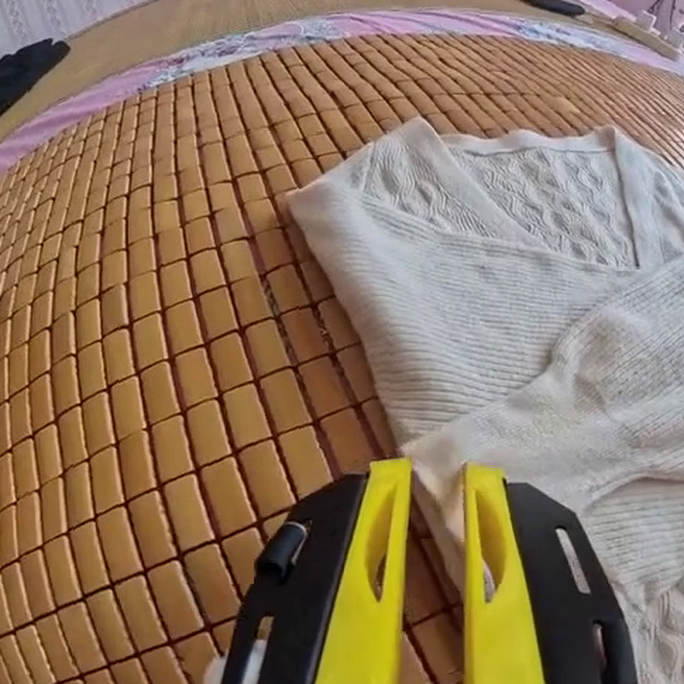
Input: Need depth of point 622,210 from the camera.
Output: 35.0 centimetres
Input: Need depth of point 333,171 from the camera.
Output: 36.1 centimetres
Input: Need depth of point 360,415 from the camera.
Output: 24.8 centimetres
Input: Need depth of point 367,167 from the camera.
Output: 36.2 centimetres
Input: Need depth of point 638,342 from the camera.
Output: 25.4 centimetres
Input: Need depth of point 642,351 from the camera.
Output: 24.9 centimetres
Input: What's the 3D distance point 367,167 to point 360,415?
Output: 23.7 centimetres
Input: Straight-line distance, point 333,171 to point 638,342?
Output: 29.6 centimetres
